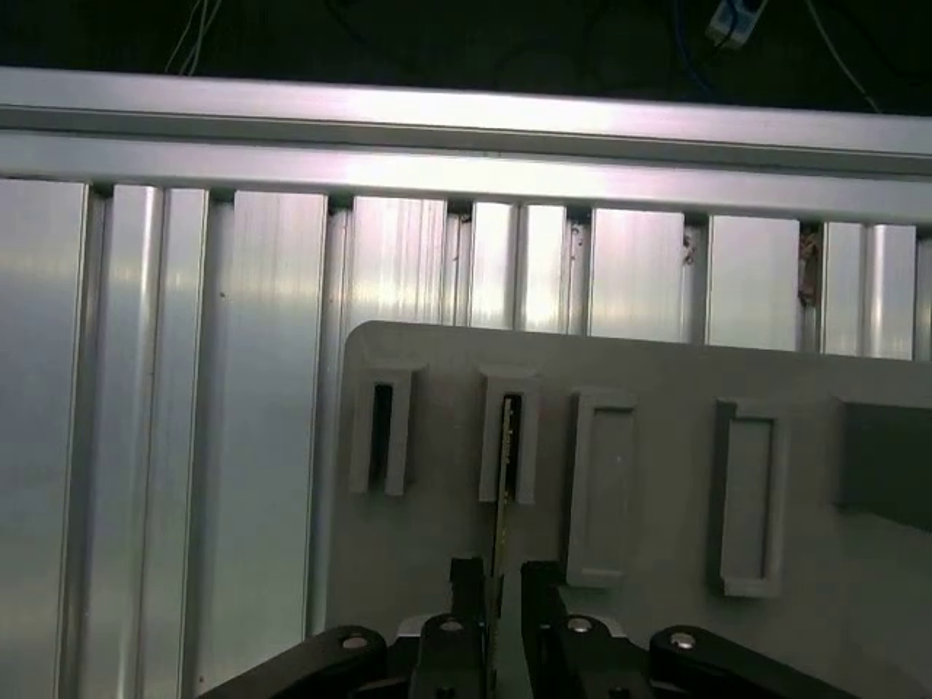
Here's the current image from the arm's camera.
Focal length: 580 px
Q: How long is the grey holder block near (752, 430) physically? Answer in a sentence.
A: In the real world, the longest dimension of the grey holder block near (752, 430) is about 5.8 cm.
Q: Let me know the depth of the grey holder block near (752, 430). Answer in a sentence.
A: The z-distance from the camera to the grey holder block near (752, 430) is 17.5 cm.
